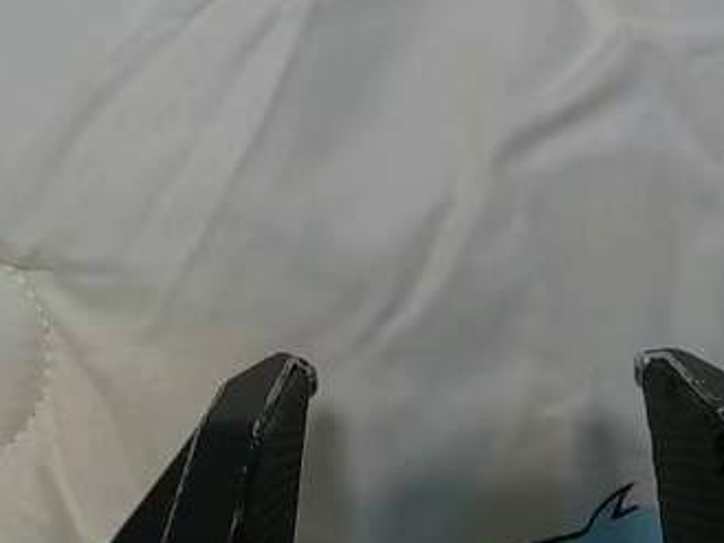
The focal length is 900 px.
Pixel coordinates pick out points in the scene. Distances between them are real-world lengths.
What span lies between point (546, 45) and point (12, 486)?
0.379 feet

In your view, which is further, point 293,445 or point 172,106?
point 172,106

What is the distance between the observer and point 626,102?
0.521 ft

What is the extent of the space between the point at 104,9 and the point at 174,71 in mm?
19

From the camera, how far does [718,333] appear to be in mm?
160

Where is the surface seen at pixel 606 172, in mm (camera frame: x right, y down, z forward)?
(43, -17, 156)

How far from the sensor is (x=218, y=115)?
5.84 inches

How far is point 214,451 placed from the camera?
8.5 centimetres

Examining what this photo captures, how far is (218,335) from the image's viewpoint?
143 millimetres

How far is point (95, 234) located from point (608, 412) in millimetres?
90

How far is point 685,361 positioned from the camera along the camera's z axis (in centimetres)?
10.6

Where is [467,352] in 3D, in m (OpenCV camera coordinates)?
(0.018, 0.013, 0.146)

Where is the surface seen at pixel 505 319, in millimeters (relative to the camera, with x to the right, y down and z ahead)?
(24, 8, 148)

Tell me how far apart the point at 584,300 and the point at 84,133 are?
0.088 meters

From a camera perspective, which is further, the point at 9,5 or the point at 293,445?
the point at 9,5

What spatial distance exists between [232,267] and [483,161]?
0.045m

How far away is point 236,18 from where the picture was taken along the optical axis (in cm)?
15.3

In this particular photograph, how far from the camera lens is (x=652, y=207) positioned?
0.519 feet

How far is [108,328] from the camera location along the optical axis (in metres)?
0.144
